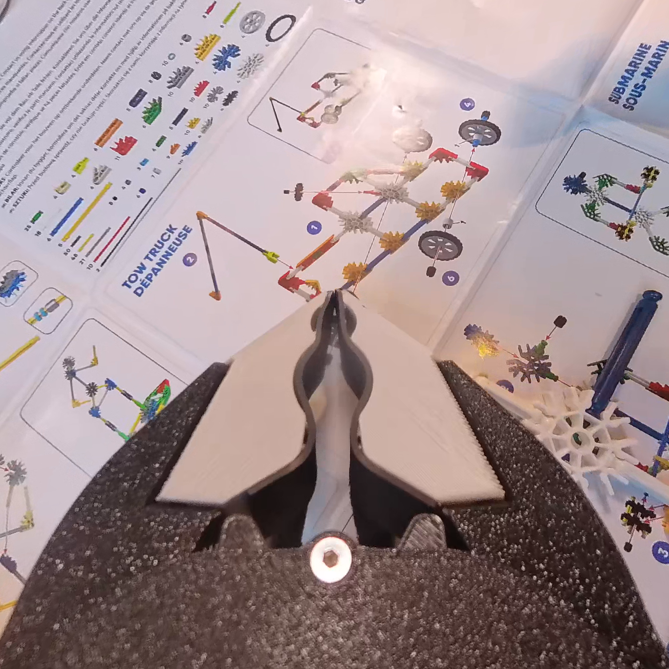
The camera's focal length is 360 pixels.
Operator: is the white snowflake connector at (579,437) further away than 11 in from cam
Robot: No.
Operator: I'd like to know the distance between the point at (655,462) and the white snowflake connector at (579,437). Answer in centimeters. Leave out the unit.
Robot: 2.6
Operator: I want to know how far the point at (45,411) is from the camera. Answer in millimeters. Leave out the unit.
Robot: 159
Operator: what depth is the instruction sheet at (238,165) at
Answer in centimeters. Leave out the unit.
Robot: 17.5
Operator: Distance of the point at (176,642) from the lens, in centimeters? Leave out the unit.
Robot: 4.5
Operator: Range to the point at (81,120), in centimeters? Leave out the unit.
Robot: 19.2
